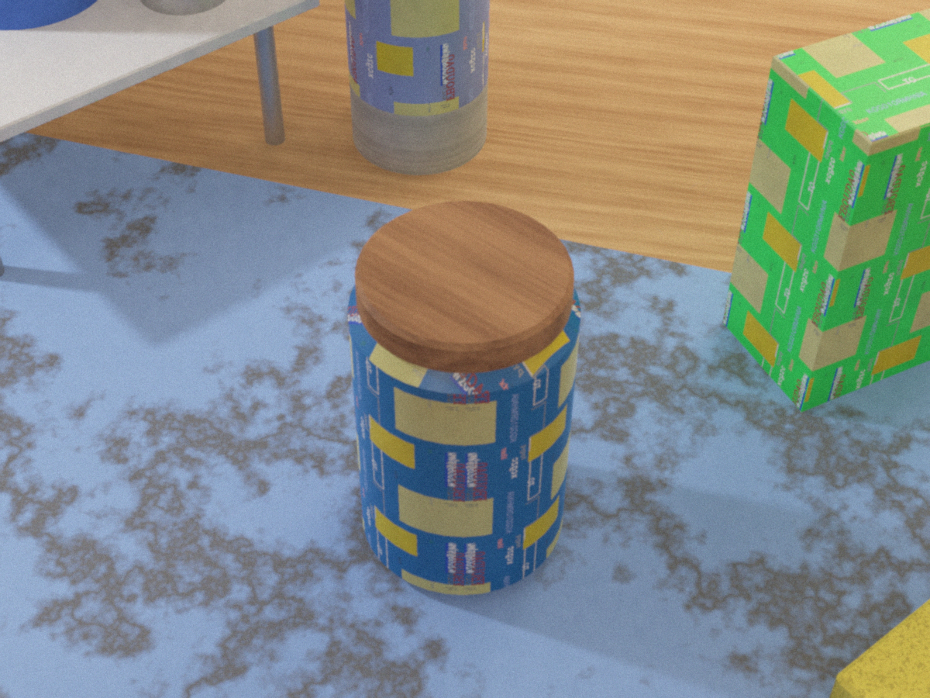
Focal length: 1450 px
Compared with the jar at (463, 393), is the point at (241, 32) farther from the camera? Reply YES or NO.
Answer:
YES
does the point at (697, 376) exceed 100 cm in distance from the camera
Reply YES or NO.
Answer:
NO
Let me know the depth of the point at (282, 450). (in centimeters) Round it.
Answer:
66 cm
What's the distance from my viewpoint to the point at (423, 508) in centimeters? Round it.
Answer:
56 cm
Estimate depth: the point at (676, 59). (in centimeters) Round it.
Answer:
87 cm
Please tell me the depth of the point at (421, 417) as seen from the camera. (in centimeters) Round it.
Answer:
52 cm
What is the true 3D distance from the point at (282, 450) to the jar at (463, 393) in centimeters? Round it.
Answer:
17 cm
